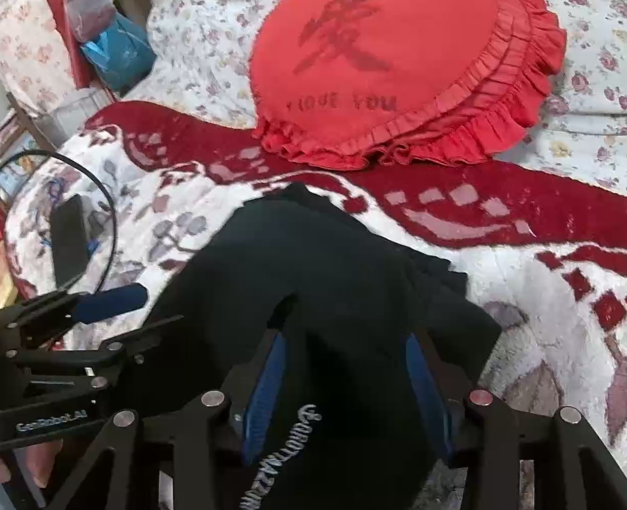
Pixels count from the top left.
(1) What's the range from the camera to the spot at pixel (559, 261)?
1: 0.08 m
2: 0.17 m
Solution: 2
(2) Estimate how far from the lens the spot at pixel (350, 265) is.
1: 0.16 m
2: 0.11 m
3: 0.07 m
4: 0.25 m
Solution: 1
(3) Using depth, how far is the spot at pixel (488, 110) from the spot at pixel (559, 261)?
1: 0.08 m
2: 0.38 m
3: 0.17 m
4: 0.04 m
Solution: 3
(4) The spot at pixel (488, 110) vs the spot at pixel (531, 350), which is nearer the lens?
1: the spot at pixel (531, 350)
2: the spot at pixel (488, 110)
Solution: 1
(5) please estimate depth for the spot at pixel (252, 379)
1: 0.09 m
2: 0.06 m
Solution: 1
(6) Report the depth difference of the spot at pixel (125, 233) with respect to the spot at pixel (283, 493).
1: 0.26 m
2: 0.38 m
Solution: 1
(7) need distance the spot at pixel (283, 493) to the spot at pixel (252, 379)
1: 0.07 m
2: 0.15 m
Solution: 1
